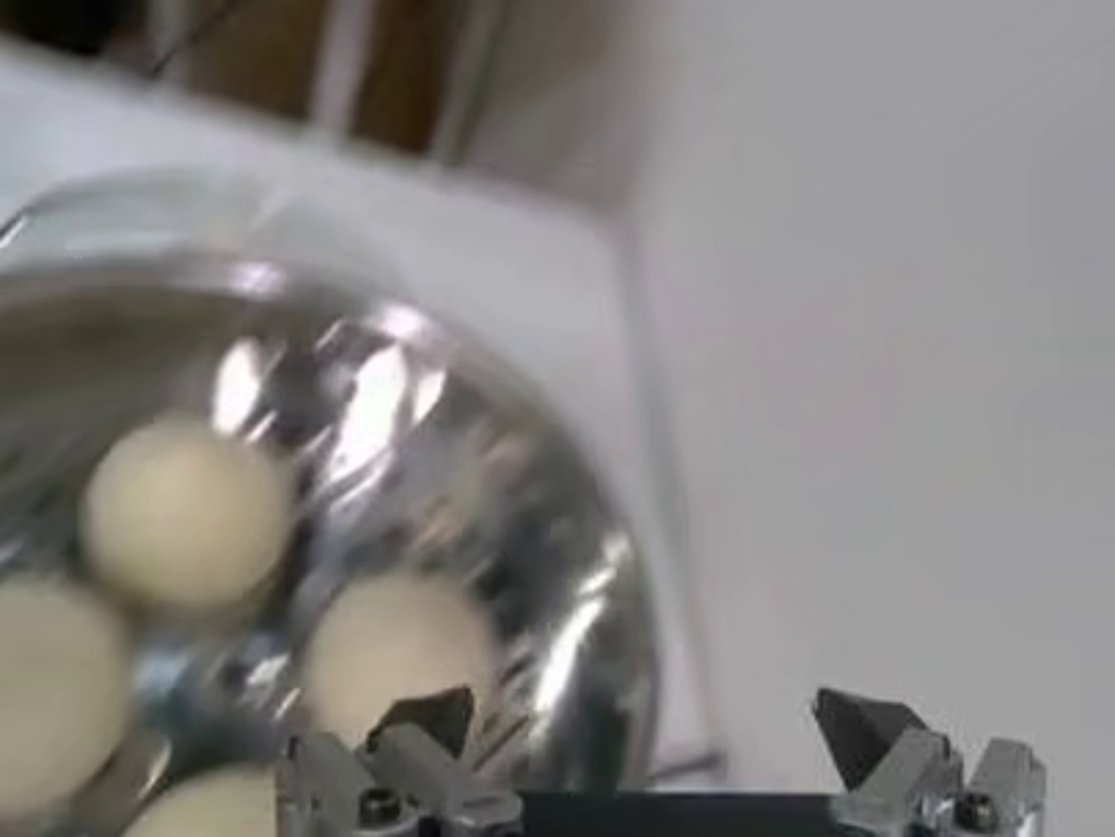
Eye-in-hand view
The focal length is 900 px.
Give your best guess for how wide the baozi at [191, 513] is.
0.074 metres.
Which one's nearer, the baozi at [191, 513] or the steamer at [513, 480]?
The baozi.
